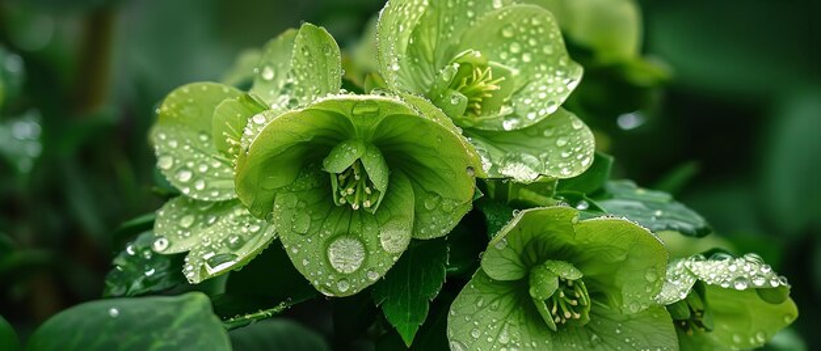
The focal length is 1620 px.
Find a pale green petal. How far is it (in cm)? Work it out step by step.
Location: (341, 233)
Edges: (272, 220), (409, 241)
Apparent size = √((409 − 272)² + (241 − 220)²) = 139 px
True size ≈ 3.0 cm
Depth = focal length × true size ÷ apparent size = 1620 × 3.0 ÷ 139 = 35.0 cm
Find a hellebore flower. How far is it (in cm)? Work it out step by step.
Location: (217, 149)
Edges: (175, 252), (306, 24)
Apparent size = √((306 − 175)² + (252 − 24)²) = 263 px
True size ≈ 6.1 cm
Depth = focal length × true size ÷ apparent size = 1620 × 6.1 ÷ 263 = 37.6 cm
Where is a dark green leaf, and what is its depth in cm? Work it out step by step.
Location: (651, 208)
Edges: (597, 197), (711, 229)
Apparent size = √((711 − 597)² + (229 − 197)²) = 118 px
True size ≈ 2.8 cm
Depth = focal length × true size ÷ apparent size = 1620 × 2.8 ÷ 118 = 38.4 cm
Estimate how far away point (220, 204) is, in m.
0.375
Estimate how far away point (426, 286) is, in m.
0.346
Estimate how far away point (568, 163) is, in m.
0.368
